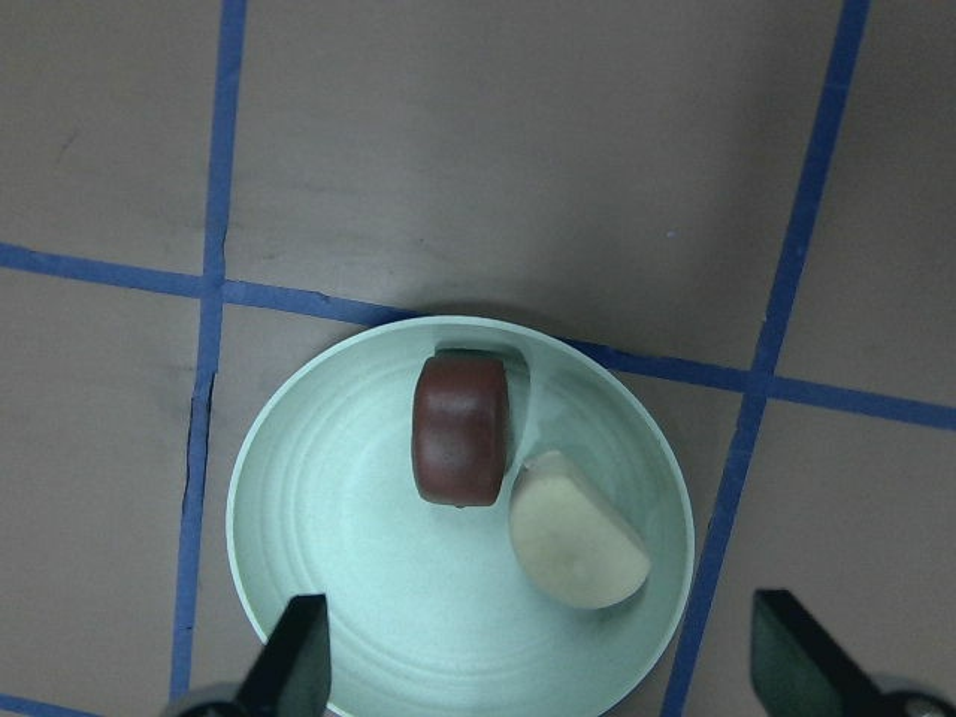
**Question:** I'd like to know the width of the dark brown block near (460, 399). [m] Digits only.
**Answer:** 0.036

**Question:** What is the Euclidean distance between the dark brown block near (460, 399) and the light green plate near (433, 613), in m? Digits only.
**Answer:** 0.121

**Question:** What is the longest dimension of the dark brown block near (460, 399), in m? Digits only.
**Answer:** 0.062

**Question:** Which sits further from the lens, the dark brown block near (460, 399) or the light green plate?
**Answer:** light green plate

